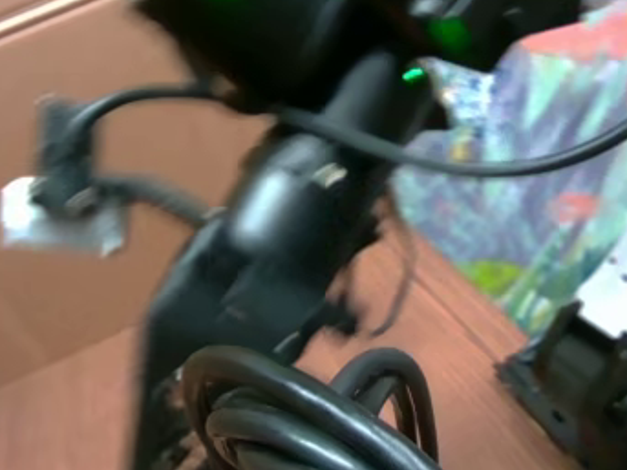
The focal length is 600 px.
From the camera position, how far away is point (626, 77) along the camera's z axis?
101.1 centimetres

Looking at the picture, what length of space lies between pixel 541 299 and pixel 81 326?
2.840 ft

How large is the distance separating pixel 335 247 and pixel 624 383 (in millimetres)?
259

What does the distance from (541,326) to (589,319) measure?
886mm

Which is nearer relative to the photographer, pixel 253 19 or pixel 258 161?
pixel 253 19

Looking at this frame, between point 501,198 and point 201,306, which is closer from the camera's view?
point 201,306

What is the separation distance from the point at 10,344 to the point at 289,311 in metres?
0.81

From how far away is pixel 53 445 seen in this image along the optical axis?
742 millimetres

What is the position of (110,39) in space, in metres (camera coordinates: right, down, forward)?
(-0.246, -0.236, 0.742)

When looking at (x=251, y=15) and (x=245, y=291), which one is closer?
(x=245, y=291)

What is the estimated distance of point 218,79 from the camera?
22.9cm

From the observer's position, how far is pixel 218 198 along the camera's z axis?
866 mm

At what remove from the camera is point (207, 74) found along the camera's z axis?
22.8 cm

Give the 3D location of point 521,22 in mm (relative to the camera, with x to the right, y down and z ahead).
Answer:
(79, -80, 227)

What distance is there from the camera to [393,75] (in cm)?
23.4

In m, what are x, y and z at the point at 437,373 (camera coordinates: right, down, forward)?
(0.135, 0.152, 0.636)

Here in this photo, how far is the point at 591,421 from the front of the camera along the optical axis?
38.4cm

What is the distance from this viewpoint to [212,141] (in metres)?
0.83

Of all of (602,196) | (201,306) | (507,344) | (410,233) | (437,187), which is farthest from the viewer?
(602,196)

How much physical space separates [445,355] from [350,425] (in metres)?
0.61

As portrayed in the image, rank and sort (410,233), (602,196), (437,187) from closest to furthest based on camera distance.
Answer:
(410,233) < (437,187) < (602,196)

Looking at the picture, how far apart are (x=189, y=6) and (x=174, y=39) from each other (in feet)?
0.05

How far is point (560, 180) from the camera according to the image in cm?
106.7
